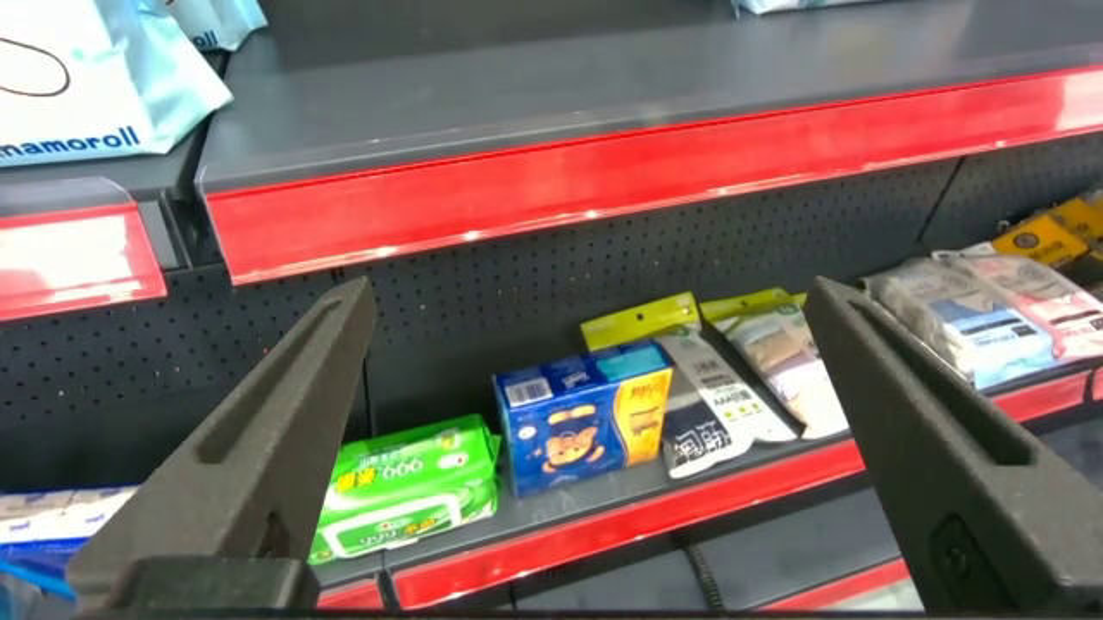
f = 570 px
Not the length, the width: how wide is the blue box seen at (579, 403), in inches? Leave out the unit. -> 6.1
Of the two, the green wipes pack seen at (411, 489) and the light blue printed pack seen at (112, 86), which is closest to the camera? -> light blue printed pack
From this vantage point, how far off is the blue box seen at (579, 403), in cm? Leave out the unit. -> 50.7
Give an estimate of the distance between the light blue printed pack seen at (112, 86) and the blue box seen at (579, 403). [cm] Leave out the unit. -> 38.3
